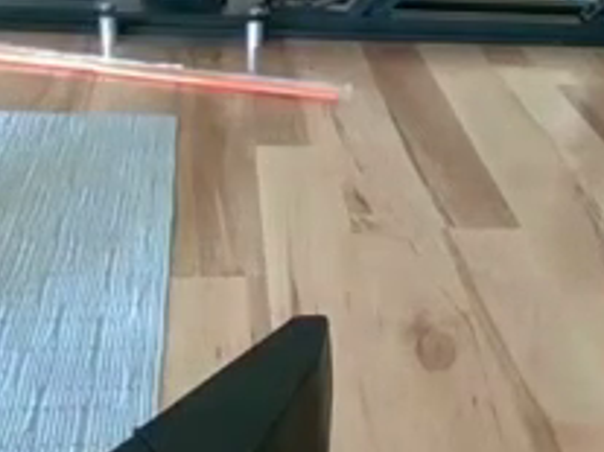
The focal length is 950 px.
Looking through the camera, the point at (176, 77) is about 67 centimetres away.
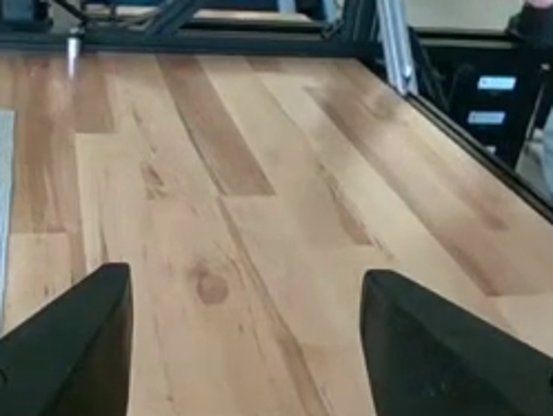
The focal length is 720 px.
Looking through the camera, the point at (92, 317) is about 8 centimetres away.
